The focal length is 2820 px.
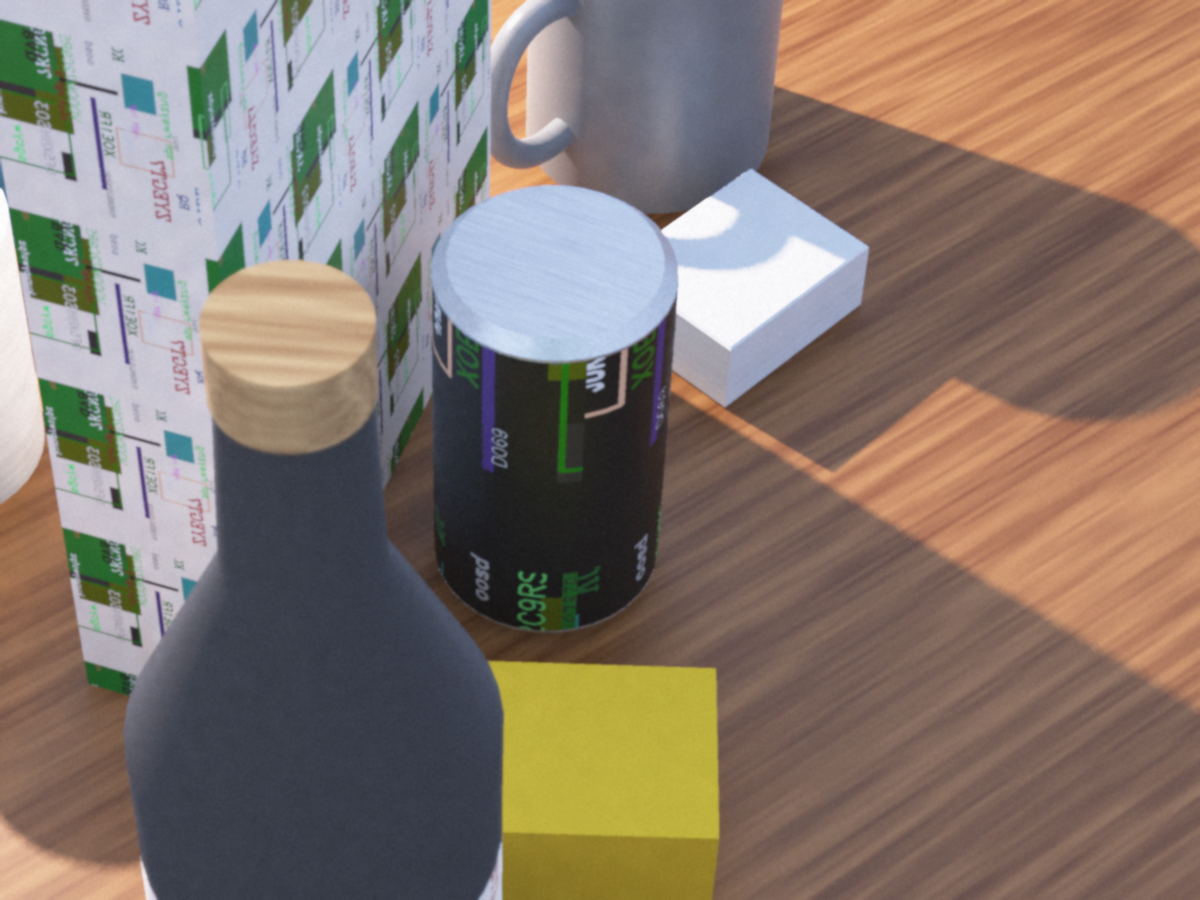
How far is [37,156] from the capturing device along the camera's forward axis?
0.64 metres

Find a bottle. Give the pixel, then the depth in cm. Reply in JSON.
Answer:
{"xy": [310, 643], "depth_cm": 51.7}

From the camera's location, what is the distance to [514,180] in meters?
0.94

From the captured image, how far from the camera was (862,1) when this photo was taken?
101.3 centimetres

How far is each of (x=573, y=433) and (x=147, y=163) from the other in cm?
16.1

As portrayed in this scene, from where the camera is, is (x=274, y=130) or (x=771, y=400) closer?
(x=274, y=130)

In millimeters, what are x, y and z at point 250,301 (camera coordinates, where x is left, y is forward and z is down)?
(60, 482, -25)

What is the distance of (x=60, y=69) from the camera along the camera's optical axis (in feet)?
2.04

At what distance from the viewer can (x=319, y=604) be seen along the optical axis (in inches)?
20.16

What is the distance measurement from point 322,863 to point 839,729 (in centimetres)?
28.7

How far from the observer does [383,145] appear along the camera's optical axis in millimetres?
756

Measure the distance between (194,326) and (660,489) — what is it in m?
0.18

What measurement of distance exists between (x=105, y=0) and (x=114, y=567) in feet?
0.65

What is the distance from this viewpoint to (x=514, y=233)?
752mm

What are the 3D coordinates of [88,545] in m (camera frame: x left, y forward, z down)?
(0.136, 0.749, 0.025)

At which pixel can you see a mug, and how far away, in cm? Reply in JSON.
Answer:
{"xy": [639, 95], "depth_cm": 89.8}

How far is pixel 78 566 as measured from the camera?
75.7 centimetres

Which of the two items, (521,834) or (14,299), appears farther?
(14,299)

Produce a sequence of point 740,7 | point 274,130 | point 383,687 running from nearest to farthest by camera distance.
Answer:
point 383,687
point 274,130
point 740,7
